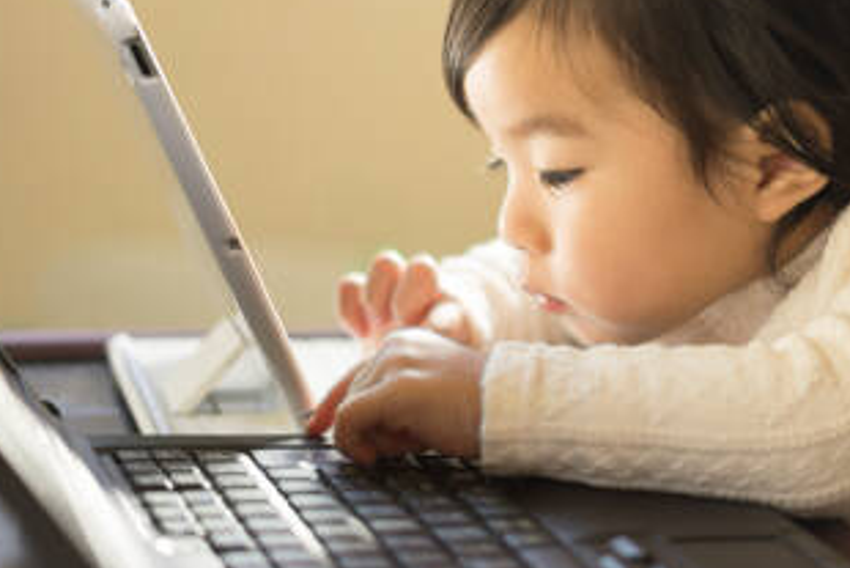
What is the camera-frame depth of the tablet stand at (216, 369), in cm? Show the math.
Edges: (105, 359), (357, 359)
Real size across the line of sight ≈ 12.8 cm
Size in the image = 357 − 105 = 252 px
Focal length ≈ 1720 px
Depth = focal length × real size ÷ size in the image = 1720 × 12.8 ÷ 252 = 87.4 cm
